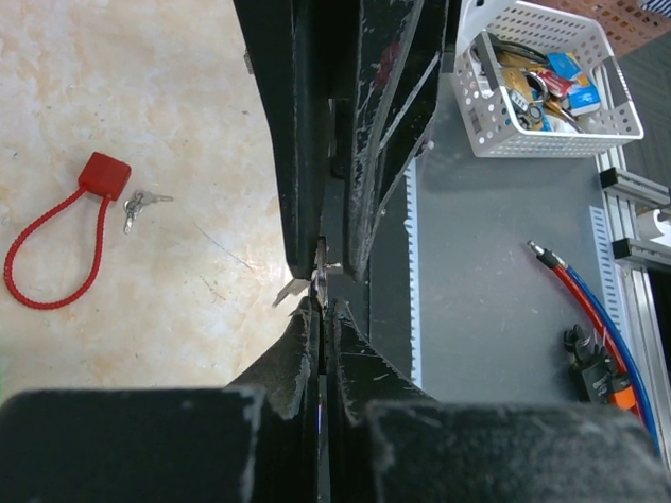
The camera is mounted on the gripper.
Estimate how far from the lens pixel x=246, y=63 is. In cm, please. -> 49.4 centimetres
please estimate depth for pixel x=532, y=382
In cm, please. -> 56.6 centimetres
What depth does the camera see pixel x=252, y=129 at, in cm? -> 48.2 centimetres
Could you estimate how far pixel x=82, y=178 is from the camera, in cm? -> 37.3 centimetres
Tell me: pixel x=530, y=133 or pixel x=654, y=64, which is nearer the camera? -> Pixel x=530, y=133
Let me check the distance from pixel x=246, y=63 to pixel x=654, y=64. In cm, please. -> 342.1 centimetres
